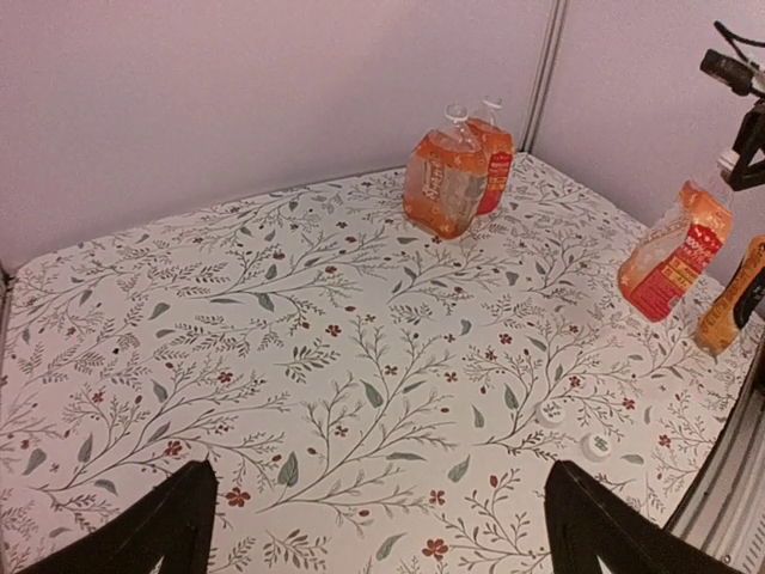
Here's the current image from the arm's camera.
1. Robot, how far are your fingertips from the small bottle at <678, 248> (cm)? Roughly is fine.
37 cm.
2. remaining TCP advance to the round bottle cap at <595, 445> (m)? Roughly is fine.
0.18 m.
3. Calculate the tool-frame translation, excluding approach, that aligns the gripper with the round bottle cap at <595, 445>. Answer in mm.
218 mm to the right; 212 mm down.
